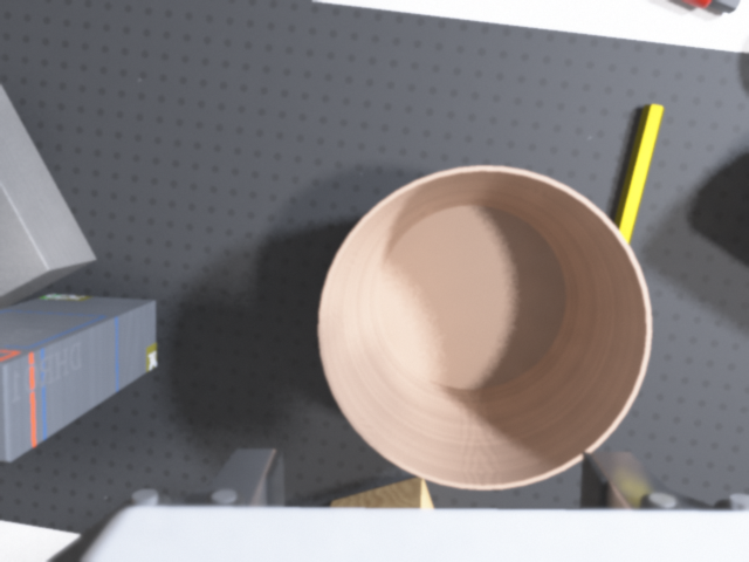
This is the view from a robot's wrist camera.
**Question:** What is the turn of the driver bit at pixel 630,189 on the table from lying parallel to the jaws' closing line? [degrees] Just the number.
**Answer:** 79

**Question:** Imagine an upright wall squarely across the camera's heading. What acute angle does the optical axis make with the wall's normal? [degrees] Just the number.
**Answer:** 81

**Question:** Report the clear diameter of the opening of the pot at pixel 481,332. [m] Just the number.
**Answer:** 0.100

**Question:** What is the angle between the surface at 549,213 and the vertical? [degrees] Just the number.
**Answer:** 13

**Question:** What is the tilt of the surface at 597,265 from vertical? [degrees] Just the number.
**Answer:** 12

